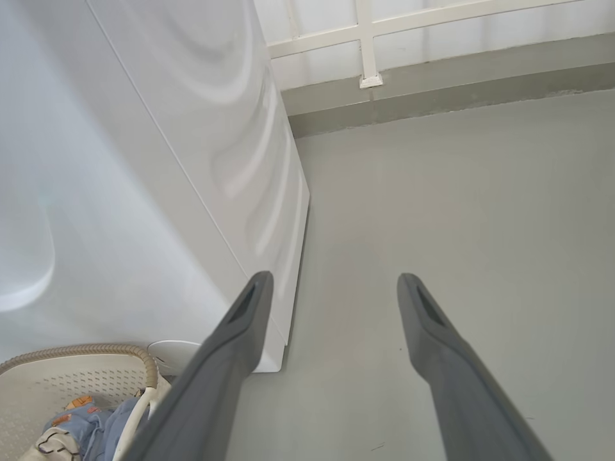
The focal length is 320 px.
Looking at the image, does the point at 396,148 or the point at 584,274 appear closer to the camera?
the point at 584,274

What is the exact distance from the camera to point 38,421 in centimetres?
44.1

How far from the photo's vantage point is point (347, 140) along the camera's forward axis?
2.914 feet

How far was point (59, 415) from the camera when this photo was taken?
420mm

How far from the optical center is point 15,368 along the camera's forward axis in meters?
0.414

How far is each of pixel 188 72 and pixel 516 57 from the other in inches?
38.64

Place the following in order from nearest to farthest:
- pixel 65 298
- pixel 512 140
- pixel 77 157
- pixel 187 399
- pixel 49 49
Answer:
pixel 187 399 → pixel 49 49 → pixel 77 157 → pixel 65 298 → pixel 512 140

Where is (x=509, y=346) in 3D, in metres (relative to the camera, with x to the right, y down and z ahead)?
(0.258, 0.148, 0.391)

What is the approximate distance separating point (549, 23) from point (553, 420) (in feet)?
3.585

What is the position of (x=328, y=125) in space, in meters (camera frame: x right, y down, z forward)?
(0.062, -0.312, 0.933)

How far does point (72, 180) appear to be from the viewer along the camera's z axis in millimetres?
219

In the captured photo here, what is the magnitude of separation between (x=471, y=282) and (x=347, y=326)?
0.653 ft

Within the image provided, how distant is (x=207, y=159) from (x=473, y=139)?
677 millimetres

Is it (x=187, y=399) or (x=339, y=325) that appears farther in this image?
(x=339, y=325)

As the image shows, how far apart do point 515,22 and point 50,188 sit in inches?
47.14

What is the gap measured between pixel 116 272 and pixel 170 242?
0.079 meters

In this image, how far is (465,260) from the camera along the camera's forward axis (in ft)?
1.643

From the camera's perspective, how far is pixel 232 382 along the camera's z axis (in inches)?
2.78

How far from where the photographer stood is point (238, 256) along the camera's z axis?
345 mm

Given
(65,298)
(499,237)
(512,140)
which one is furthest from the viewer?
(512,140)

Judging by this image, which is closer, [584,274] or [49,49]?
[49,49]

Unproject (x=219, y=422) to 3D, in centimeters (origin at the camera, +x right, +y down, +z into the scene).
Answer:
(-1.7, 3.8, 6.3)

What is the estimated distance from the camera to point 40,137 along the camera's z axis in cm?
19.7
